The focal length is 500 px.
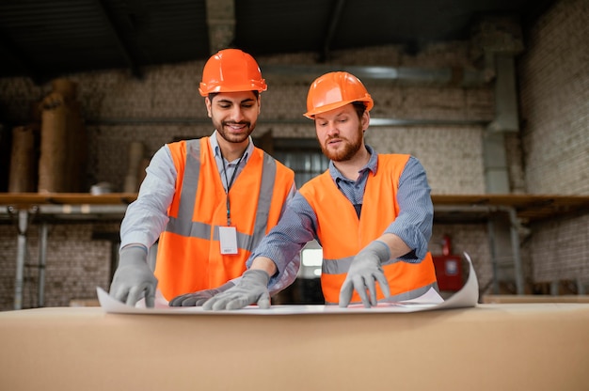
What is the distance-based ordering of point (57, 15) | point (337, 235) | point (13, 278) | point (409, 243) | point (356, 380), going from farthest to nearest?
point (13, 278), point (57, 15), point (337, 235), point (409, 243), point (356, 380)

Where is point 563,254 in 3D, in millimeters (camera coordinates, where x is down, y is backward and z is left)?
(1139, -9648, -5202)

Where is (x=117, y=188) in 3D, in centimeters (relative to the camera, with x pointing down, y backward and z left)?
(-15, -1045, 372)

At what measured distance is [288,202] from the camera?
7.81ft

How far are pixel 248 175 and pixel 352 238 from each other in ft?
2.00

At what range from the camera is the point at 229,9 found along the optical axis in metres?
8.10

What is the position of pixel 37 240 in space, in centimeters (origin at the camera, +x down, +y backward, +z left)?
(91, -1012, 523)

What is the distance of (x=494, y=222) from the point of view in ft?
34.3

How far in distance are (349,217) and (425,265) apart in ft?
1.21

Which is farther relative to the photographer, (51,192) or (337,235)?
(51,192)

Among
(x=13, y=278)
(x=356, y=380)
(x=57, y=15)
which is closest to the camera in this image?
(x=356, y=380)

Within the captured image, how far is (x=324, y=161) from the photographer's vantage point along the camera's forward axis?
10.7 meters

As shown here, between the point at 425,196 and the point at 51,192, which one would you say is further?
the point at 51,192

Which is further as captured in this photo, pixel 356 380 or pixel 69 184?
pixel 69 184

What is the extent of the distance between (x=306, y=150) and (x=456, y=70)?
140 inches

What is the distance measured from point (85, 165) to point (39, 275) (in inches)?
89.3

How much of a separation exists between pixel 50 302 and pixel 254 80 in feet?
30.6

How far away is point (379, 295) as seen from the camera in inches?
77.8

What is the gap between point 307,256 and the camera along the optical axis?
381 inches

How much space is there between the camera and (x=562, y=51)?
9.43 meters

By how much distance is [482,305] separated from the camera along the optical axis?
115cm

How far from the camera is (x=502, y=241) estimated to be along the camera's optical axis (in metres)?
10.4

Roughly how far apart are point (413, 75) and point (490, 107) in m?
2.26
